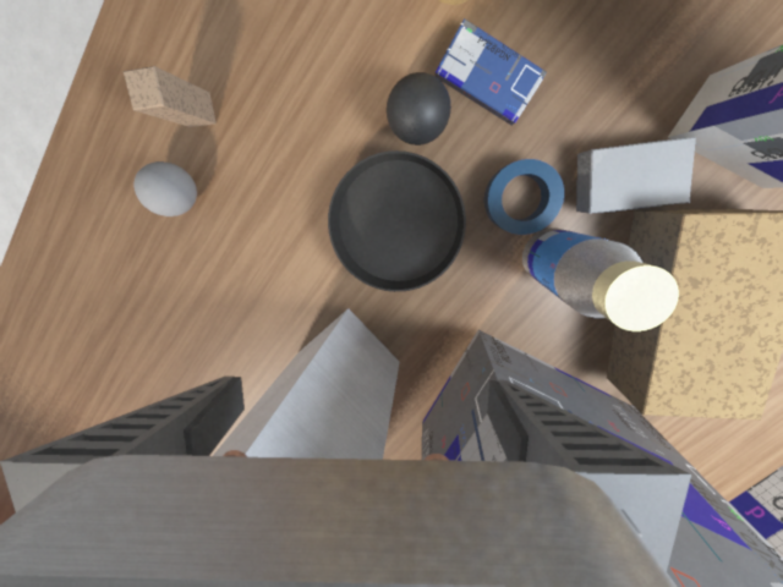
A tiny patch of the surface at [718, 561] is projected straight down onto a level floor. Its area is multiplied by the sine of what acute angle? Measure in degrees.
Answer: 0
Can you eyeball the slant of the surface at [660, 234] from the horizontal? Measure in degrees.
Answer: 90
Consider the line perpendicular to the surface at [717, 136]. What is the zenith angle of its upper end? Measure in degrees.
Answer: 90
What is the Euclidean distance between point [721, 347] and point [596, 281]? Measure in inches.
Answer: 5.2
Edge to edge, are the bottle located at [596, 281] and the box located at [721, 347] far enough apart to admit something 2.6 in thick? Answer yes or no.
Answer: no
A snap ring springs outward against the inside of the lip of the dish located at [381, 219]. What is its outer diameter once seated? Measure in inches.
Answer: 3.8
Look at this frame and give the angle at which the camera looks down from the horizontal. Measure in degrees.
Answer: 73
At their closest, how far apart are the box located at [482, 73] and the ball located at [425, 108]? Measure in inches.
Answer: 0.3
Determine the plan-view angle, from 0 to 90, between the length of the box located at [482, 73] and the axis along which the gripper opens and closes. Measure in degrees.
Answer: 30
